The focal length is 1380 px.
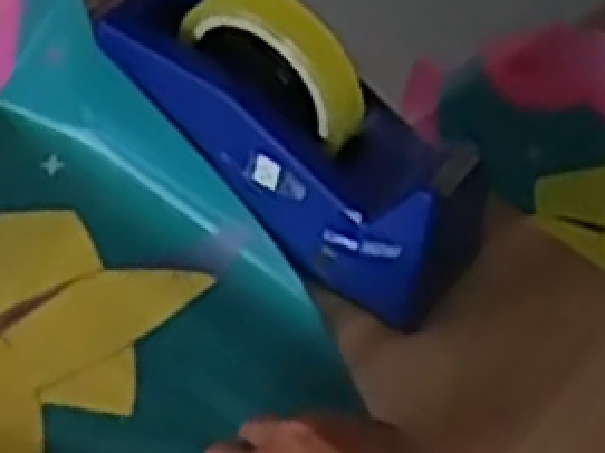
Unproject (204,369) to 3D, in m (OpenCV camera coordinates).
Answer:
(-0.048, 0.070, 0.674)

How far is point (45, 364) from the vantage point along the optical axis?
2.236 feet

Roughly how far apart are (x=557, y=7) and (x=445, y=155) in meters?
1.306

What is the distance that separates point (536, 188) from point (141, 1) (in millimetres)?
726

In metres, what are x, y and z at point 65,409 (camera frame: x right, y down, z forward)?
(-0.115, 0.089, 0.668)

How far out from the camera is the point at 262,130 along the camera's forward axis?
661mm

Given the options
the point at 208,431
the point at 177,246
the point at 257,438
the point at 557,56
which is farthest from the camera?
the point at 557,56

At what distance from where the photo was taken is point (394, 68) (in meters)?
2.101

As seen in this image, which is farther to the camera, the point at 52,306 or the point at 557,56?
the point at 557,56

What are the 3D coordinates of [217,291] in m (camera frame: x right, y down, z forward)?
(-0.043, 0.033, 0.702)

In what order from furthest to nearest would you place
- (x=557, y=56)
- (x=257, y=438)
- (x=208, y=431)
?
(x=557, y=56)
(x=208, y=431)
(x=257, y=438)

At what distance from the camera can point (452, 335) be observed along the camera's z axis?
0.700 m

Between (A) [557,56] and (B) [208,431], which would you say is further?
(A) [557,56]

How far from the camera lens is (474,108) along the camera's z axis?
4.582 feet

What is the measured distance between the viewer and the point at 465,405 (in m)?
0.701

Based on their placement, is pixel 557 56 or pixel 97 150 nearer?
pixel 97 150

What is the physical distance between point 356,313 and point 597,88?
0.848 meters

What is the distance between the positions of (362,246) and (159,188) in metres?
0.119

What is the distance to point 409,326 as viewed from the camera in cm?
70.1

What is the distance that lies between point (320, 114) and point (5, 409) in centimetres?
20.9

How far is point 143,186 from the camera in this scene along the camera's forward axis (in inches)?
28.66

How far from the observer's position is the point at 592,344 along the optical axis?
69.8 centimetres

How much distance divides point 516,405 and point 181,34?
9.86 inches
